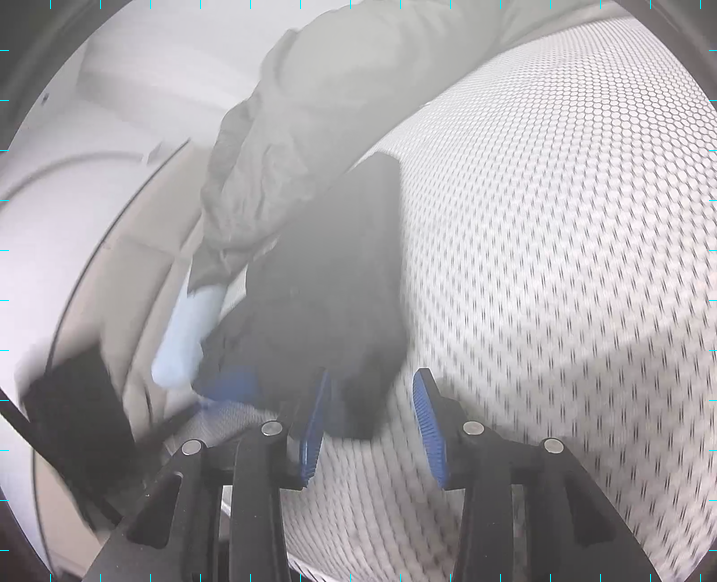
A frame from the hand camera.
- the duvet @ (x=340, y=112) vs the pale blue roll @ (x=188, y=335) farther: the pale blue roll
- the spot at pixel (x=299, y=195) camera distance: 20.6 inches
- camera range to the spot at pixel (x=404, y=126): 14.1 inches
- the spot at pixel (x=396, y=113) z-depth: 14.5 inches
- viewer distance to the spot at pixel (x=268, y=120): 17.8 inches
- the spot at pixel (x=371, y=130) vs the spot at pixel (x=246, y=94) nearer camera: the spot at pixel (x=371, y=130)
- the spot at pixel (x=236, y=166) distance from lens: 24.1 inches
